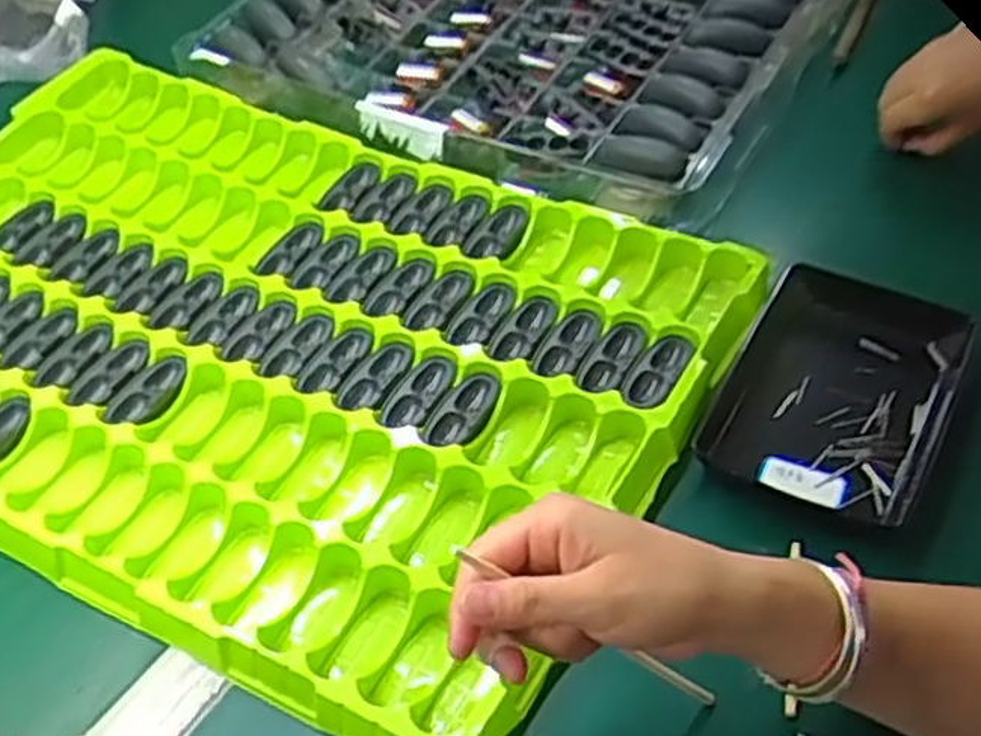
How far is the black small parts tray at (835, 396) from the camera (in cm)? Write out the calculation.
Endpoints: (728, 369), (942, 438)
Actual size ~ 13.4 cm
Size in pixels = sqrt((942 - 728)**2 + (438 - 369)**2) = 225 px
Focal length ~ 1000 px
Distance from the camera = focal length * actual size / size in pixels = 1000 * 13.4 / 225 = 59.6 cm
